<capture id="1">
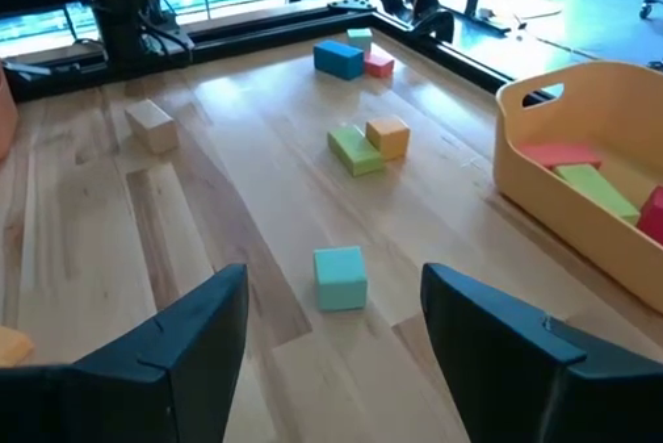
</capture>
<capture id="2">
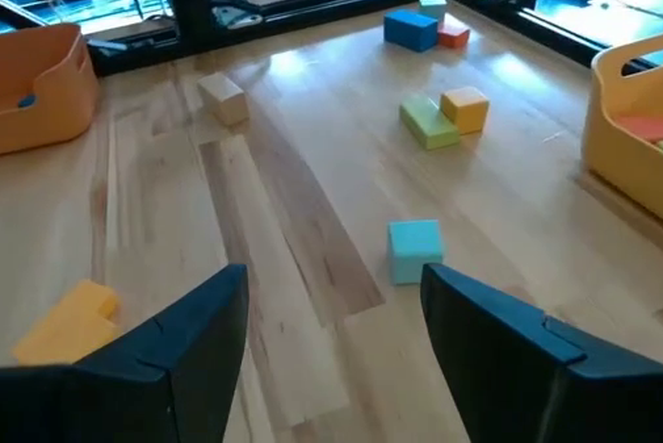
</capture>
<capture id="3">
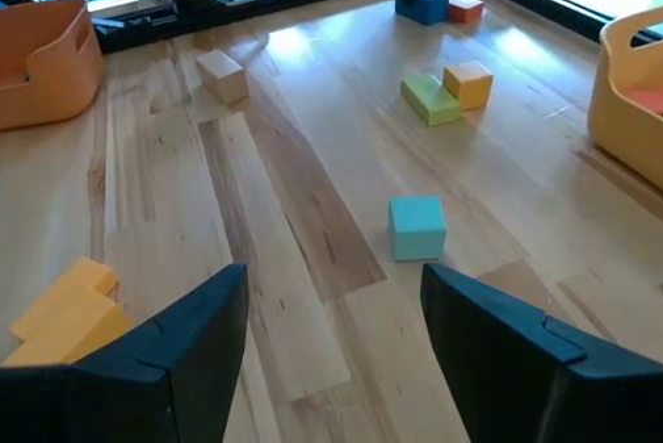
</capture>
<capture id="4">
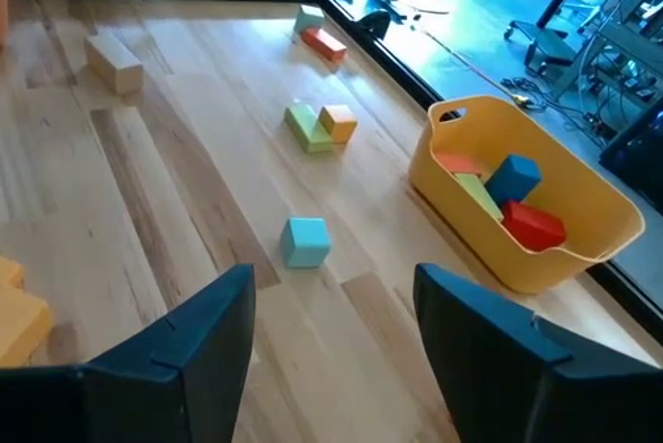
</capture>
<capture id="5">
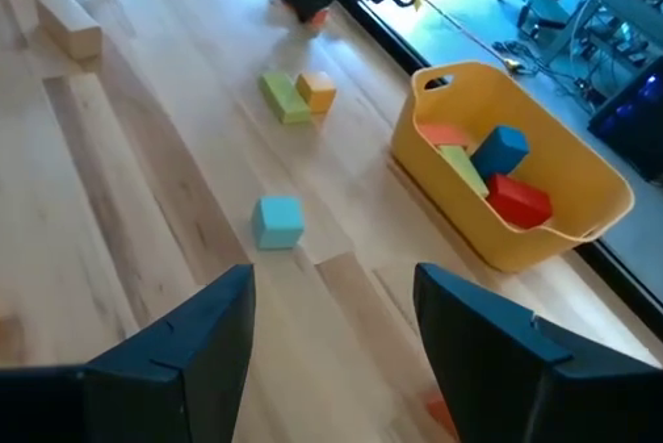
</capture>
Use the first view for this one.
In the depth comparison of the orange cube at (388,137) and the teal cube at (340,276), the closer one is the teal cube.
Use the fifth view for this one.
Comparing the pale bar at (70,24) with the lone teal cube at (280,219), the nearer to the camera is the lone teal cube.
